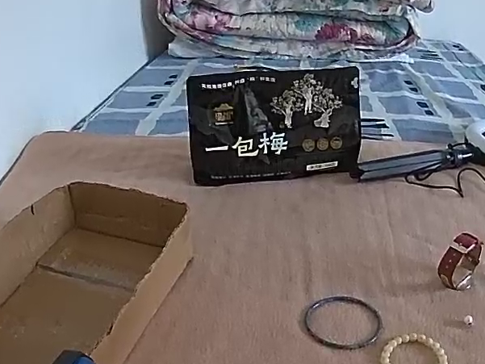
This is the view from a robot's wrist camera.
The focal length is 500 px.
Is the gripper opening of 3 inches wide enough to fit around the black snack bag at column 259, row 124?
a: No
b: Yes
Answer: a: No
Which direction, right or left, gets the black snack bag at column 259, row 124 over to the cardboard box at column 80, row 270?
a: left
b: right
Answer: a: left
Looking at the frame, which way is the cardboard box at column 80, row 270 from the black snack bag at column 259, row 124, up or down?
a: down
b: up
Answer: a: down
